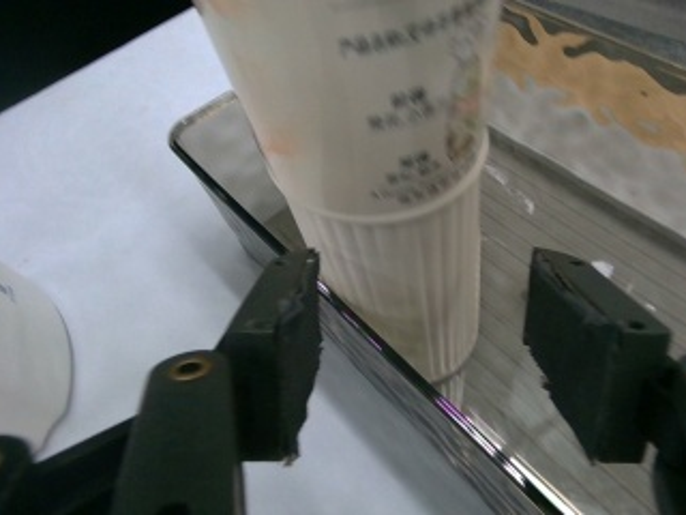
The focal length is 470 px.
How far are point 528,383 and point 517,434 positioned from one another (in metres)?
0.021

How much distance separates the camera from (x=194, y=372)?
0.072 meters

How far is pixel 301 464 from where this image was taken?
0.184 m

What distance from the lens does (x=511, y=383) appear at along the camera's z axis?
0.603ft

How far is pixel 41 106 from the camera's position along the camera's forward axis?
35.9cm

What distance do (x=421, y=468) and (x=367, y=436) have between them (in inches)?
0.94

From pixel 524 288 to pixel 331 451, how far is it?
4.28 inches

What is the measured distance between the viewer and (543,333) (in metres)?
0.091

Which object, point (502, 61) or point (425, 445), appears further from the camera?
point (502, 61)

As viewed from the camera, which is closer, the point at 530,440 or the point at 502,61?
the point at 530,440

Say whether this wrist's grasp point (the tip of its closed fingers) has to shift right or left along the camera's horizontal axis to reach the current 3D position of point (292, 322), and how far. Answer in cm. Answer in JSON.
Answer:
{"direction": "left", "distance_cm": 2.7}

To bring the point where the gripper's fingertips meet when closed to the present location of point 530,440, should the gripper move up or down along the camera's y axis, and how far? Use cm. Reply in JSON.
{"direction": "down", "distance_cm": 6.1}

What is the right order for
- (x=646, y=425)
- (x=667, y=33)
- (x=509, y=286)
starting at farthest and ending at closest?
(x=667, y=33), (x=509, y=286), (x=646, y=425)

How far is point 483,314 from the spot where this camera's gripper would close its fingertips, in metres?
0.102

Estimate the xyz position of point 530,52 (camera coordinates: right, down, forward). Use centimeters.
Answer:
(8.6, -9.4, 20.7)

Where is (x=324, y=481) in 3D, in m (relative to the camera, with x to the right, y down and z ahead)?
(-0.007, 0.086, 0.178)

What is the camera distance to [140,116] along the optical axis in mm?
331

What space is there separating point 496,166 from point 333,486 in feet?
0.577

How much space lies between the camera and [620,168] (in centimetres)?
20.7

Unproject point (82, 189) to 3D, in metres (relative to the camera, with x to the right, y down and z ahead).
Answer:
(-0.159, -0.042, 0.299)

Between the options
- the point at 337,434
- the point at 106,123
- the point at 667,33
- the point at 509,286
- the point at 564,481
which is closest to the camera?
the point at 564,481

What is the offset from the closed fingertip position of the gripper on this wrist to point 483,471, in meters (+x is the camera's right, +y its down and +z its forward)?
(0.019, 0.048, 0.009)

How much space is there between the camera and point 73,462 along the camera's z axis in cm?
6.4

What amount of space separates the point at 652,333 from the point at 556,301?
0.067 ft

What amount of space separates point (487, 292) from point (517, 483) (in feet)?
0.386

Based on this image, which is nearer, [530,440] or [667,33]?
[530,440]

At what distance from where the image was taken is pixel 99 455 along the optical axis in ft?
0.217
